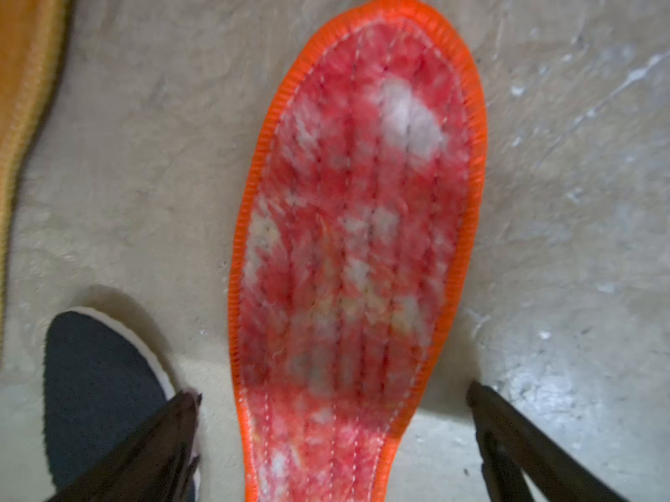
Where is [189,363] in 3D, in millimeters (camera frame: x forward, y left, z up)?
(118, 60, -44)

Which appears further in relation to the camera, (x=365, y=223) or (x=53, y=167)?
(x=53, y=167)

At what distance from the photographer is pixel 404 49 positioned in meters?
0.07

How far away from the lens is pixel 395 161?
0.08 m

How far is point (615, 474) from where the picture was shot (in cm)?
9.4

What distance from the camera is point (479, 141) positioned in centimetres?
7.6

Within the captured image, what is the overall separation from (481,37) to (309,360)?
104 millimetres

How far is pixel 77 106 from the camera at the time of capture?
0.339 feet

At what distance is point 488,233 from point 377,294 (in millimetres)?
39

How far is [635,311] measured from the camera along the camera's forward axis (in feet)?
0.27

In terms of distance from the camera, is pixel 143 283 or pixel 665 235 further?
pixel 143 283

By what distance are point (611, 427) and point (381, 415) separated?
0.244 ft

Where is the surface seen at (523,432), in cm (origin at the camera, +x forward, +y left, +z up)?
(7.3, -4.9, -4.4)

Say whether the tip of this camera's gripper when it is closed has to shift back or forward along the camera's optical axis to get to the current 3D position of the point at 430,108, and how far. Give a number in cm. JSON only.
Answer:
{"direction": "back", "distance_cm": 2.1}

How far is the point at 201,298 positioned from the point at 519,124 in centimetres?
12.0

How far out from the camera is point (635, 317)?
0.08 metres

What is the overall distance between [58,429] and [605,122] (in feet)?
0.77

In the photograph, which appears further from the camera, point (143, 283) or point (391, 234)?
point (143, 283)

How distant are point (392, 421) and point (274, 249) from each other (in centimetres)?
6.6

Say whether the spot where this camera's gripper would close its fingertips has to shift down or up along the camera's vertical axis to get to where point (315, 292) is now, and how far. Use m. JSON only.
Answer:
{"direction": "up", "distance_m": 0.036}

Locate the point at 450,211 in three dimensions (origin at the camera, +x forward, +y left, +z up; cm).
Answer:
(7.9, -3.3, 1.1)

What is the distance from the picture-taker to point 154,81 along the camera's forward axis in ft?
0.32

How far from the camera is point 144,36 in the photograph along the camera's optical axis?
93mm

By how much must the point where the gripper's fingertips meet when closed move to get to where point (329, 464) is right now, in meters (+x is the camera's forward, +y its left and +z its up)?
(0.006, 0.004, -0.023)

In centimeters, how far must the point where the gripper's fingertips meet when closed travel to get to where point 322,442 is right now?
1.7
